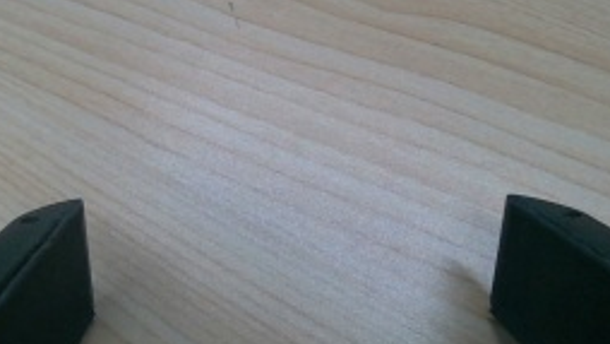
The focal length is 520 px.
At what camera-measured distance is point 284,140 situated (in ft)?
0.400

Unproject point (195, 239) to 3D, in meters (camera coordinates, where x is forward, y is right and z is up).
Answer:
(0.106, -0.023, -0.014)

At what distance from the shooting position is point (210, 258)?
104mm

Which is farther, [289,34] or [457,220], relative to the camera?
[289,34]

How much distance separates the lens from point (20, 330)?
0.061 meters

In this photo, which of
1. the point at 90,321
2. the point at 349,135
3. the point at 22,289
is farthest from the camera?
the point at 349,135

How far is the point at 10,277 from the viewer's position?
0.061 metres

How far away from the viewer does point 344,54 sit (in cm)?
13.7

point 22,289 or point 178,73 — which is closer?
point 22,289

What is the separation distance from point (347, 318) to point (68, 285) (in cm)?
5.2

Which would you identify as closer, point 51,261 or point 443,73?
point 51,261

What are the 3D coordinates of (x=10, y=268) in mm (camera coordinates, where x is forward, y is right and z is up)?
(62, -37, -12)

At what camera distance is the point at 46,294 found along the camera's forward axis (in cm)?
6.8

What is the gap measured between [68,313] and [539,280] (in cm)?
7.0

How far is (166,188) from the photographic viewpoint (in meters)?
0.113

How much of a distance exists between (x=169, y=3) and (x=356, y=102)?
0.059 metres

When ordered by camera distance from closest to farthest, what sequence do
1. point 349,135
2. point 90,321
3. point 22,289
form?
point 22,289, point 90,321, point 349,135

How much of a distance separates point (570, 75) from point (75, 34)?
0.128 m

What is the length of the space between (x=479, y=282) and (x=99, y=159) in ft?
0.279

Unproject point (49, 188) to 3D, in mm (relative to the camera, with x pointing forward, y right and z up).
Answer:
(110, -57, -4)

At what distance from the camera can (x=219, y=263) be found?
0.341 ft

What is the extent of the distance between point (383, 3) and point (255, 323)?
0.095m

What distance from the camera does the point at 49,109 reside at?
0.121 meters
